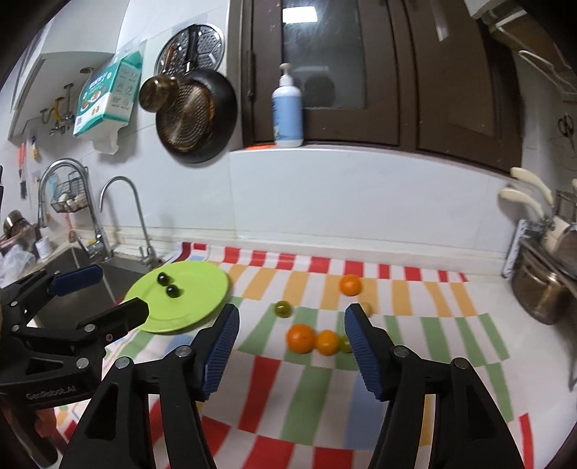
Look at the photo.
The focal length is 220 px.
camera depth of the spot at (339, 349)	279 mm.
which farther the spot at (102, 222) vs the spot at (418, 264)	The spot at (102, 222).
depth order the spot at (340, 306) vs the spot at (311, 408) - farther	The spot at (340, 306).
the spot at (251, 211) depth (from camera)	495 mm.
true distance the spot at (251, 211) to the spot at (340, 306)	285 mm.
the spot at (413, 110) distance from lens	371 mm.
